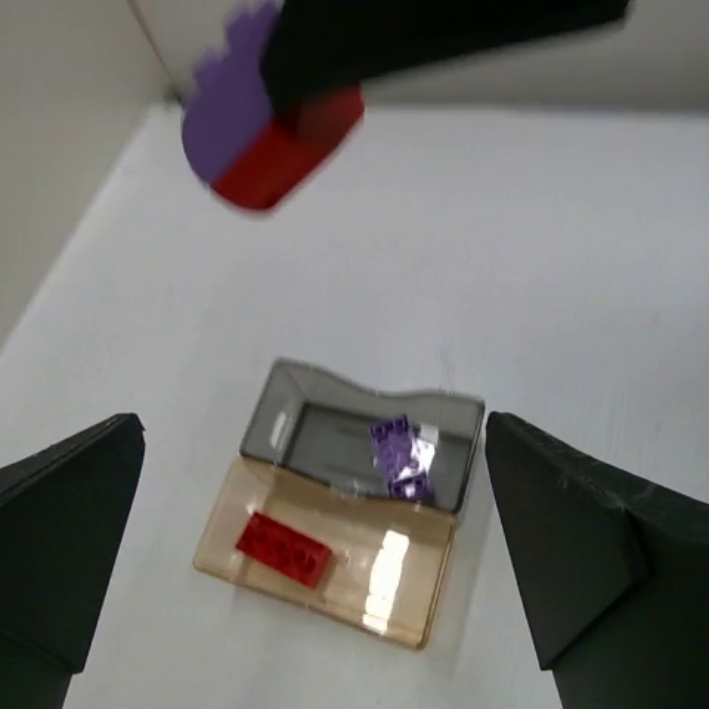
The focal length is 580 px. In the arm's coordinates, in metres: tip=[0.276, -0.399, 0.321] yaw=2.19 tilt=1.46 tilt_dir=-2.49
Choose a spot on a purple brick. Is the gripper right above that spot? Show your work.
Purple brick: pixel (402, 457)
Where the gripper would land: (433, 613)
Offset right in the image ≈ -0.011 m
Offset up in the image ≈ 0.105 m
Image right, in the arm's axes = (cos(yaw), sin(yaw)) = (cos(2.19), sin(2.19)) = (-0.580, 0.814)
Image up, in the arm's axes = (-sin(yaw), cos(yaw)) = (-0.814, -0.580)
Move = offset right × image right + offset up × image up = -0.011 × (-0.580, 0.814) + 0.105 × (-0.814, -0.580) = (-0.079, -0.070) m
New position = tip + move = (0.276, -0.399) + (-0.079, -0.070) = (0.197, -0.469) m
Distance to move = √((-0.079)² + (-0.070)²) = 0.106 m
Lined up (within 0.02 m)? 0.106 ≥ 0.02, so no
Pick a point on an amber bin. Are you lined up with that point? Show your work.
Amber bin: pixel (402, 598)
Where the gripper would land: (433, 613)
Offset right in the image ≈ -0.021 m
Offset up in the image ≈ 0.010 m
Image right, in the arm's axes = (cos(yaw), sin(yaw)) = (cos(2.19), sin(2.19)) = (-0.580, 0.814)
Image up, in the arm's axes = (-sin(yaw), cos(yaw)) = (-0.814, -0.580)
Move = offset right × image right + offset up × image up = -0.021 × (-0.580, 0.814) + 0.010 × (-0.814, -0.580) = (0.004, -0.023) m
New position = tip + move = (0.276, -0.399) + (0.004, -0.023) = (0.280, -0.422) m
Distance to move = √(0.004² + (-0.023)²) = 0.023 m
Lined up (within 0.02 m)? 0.023 ≥ 0.02, so no
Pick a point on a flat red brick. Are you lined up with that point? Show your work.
Flat red brick: pixel (285, 548)
Where the gripper would land: (433, 613)
Offset right in the image ≈ -0.100 m
Offset up in the image ≈ 0.044 m
Image right, in the arm's axes = (cos(yaw), sin(yaw)) = (cos(2.19), sin(2.19)) = (-0.580, 0.814)
Image up, in the arm's axes = (-sin(yaw), cos(yaw)) = (-0.814, -0.580)
Move = offset right × image right + offset up × image up = -0.100 × (-0.580, 0.814) + 0.044 × (-0.814, -0.580) = (0.022, -0.107) m
New position = tip + move = (0.276, -0.399) + (0.022, -0.107) = (0.298, -0.506) m
Distance to move = √(0.022² + (-0.107)²) = 0.109 m
Lined up (within 0.02 m)? 0.109 ≥ 0.02, so no
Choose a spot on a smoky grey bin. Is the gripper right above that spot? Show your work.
Smoky grey bin: pixel (300, 429)
Where the gripper would land: (433, 613)
Offset right in the image ≈ -0.096 m
Offset up in the image ≈ 0.146 m
Image right, in the arm's axes = (cos(yaw), sin(yaw)) = (cos(2.19), sin(2.19)) = (-0.580, 0.814)
Image up, in the arm's axes = (-sin(yaw), cos(yaw)) = (-0.814, -0.580)
Move = offset right × image right + offset up × image up = -0.096 × (-0.580, 0.814) + 0.146 × (-0.814, -0.580) = (-0.063, -0.163) m
New position = tip + move = (0.276, -0.399) + (-0.063, -0.163) = (0.213, -0.562) m
Distance to move = √((-0.063)² + (-0.163)²) = 0.175 m
Lined up (within 0.02 m)? 0.175 ≥ 0.02, so no
